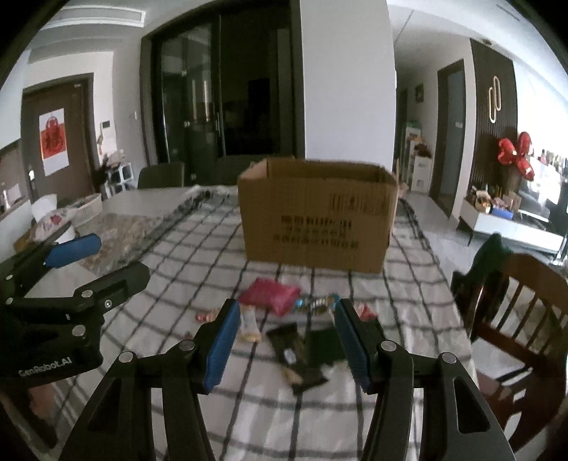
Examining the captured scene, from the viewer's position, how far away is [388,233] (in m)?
0.292

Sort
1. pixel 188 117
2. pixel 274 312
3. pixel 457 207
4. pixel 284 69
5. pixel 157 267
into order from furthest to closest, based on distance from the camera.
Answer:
pixel 457 207, pixel 188 117, pixel 284 69, pixel 157 267, pixel 274 312

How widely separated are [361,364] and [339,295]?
0.240 m

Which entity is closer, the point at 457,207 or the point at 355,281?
the point at 355,281

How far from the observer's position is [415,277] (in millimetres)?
320

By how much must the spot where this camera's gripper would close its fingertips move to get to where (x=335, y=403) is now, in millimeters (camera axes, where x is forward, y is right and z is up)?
(40, 46, -120)

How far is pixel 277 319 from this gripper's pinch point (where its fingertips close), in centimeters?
15.5

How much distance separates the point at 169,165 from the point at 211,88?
3.245 feet

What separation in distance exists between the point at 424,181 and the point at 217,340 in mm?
3746

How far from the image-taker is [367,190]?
0.875ft

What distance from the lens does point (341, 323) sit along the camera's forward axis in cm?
10.1

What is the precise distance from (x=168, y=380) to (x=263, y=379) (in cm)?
17.5

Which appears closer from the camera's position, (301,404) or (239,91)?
(301,404)

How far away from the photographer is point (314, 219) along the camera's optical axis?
1.012ft

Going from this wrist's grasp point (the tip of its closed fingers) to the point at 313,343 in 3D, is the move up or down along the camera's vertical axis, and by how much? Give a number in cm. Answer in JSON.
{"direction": "down", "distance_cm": 7.3}

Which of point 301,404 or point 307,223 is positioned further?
point 307,223

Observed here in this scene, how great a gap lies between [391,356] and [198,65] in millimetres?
2091

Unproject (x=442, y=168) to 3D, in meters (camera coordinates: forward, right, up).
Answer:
(2.570, 2.340, 1.141)

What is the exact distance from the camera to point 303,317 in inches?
10.59

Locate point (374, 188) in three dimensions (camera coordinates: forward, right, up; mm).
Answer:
(263, 113, 72)

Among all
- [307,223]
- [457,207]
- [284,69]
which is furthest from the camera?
[457,207]

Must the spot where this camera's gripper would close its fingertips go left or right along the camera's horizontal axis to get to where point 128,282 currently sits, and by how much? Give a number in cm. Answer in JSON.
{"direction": "left", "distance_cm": 9.4}

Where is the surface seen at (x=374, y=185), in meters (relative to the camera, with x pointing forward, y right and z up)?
(0.261, 0.112, 0.076)

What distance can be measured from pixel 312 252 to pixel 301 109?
49.42 inches

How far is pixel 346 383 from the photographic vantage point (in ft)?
0.616

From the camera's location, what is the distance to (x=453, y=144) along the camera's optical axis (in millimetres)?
2070

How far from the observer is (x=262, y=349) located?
0.231 meters
